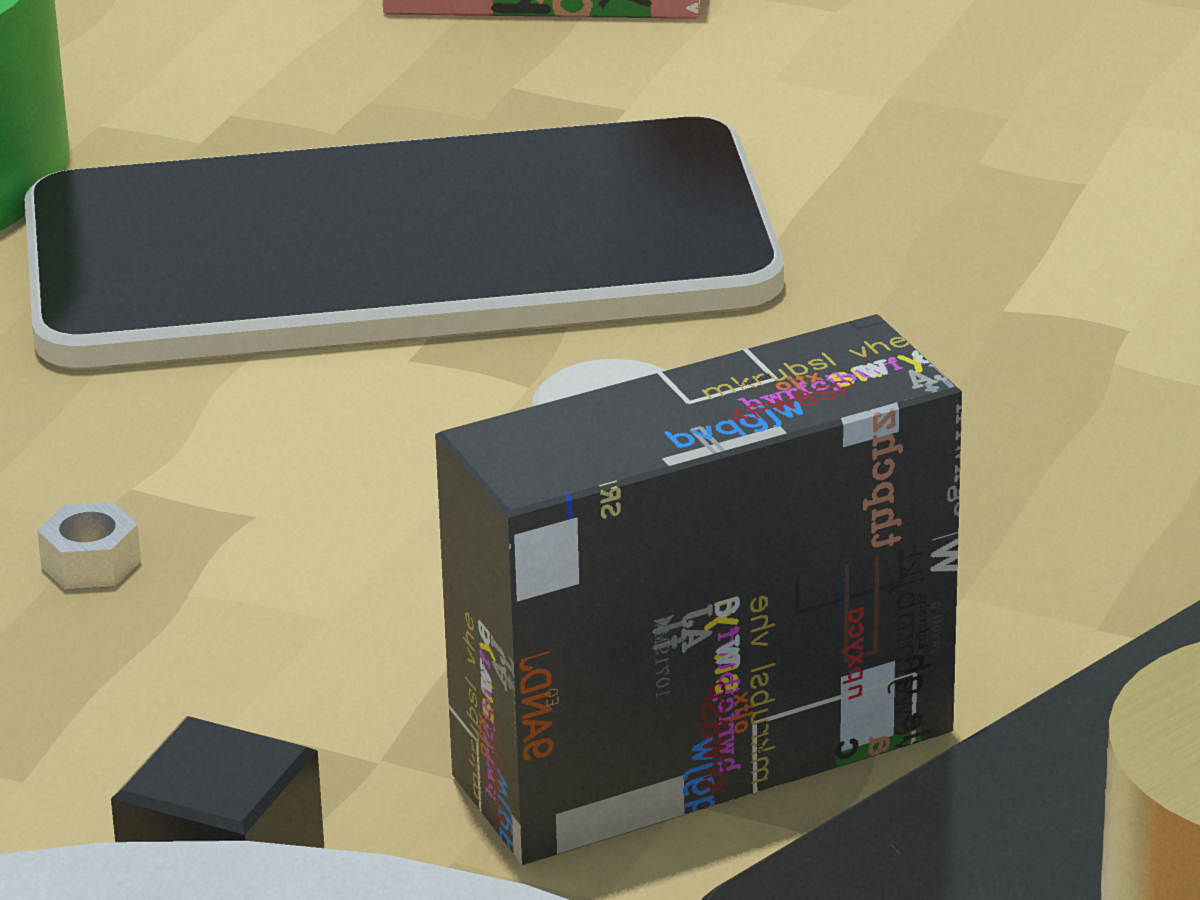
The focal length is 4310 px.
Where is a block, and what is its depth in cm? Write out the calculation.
Pixel: (222, 790)
Opposite edges: (129, 778), (319, 784)
Size in the image = sqrt((319 - 129)^2 + (784 - 778)^2) = 190 px
Real size: about 3.2 cm
Depth = focal length * real size / size in the image = 4310 * 3.2 / 190 = 72.6 cm
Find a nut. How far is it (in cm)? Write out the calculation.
Pixel: (89, 545)
Opposite edges: (39, 550), (138, 541)
Size in the image = sqrt((138 - 39)^2 + (550 - 541)^2) = 99 px
Real size: about 1.8 cm
Depth = focal length * real size / size in the image = 4310 * 1.8 / 99 = 78.4 cm
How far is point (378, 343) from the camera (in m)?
0.87
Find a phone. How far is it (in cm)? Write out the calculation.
Pixel: (396, 242)
Opposite edges: (29, 274), (765, 207)
Size in the image = sqrt((765 - 29)^2 + (274 - 207)^2) = 739 px
Real size: about 15.2 cm
Depth = focal length * real size / size in the image = 4310 * 15.2 / 739 = 88.6 cm
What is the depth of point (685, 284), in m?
0.87
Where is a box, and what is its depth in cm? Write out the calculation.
Pixel: (699, 583)
Opposite edges: (446, 657), (958, 519)
Size in the image = sqrt((958 - 446)^2 + (657 - 519)^2) = 530 px
Real size: about 8.9 cm
Depth = focal length * real size / size in the image = 4310 * 8.9 / 530 = 72.4 cm
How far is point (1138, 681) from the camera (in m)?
0.36
